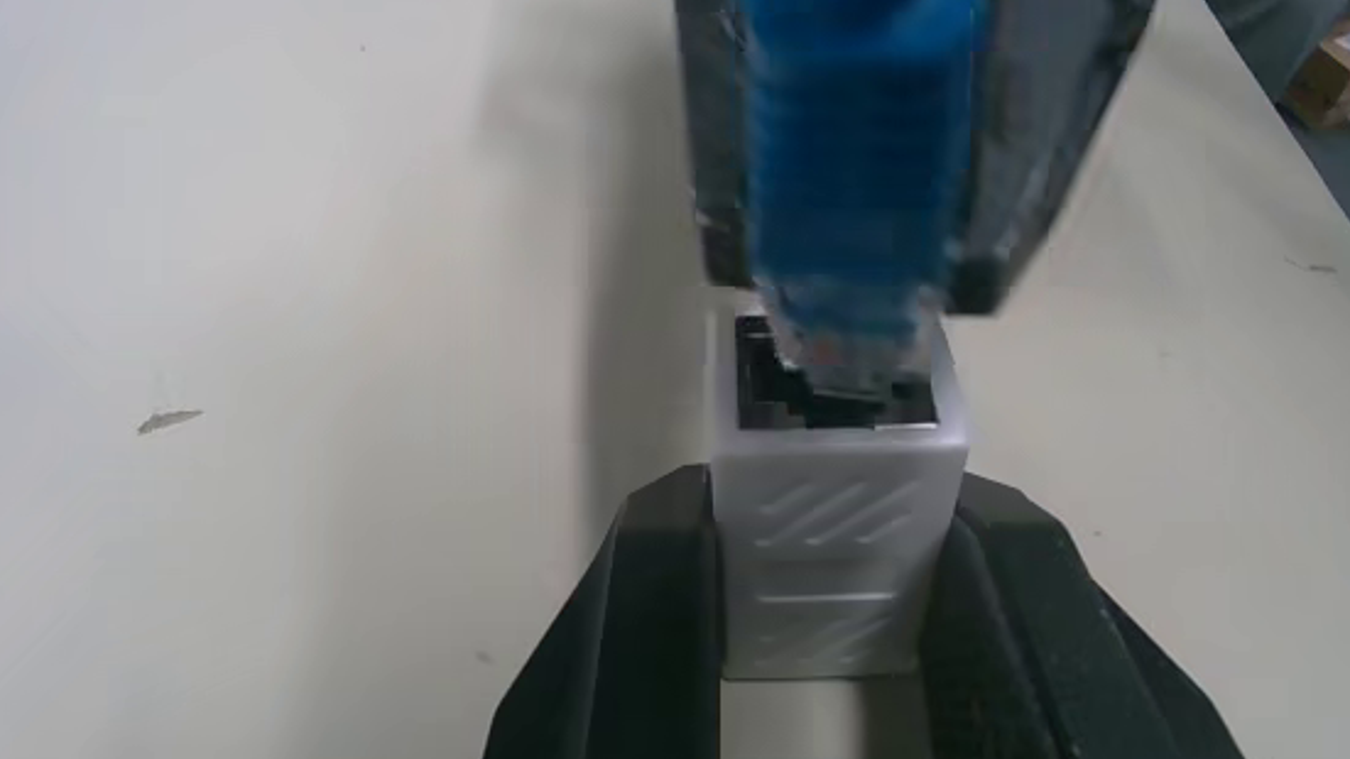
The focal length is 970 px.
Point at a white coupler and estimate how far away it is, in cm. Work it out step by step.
Location: (836, 530)
Edges: (712, 490), (954, 505)
Size in pixels = √((954 − 712)² + (505 − 490)²) = 242 px
True size ≈ 2.0 cm
Distance from the camera = focal length × true size / size in pixels = 970 × 2.0 / 242 = 8.0 cm
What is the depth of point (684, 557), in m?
0.075
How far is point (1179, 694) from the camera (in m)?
0.065
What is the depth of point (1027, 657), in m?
0.066
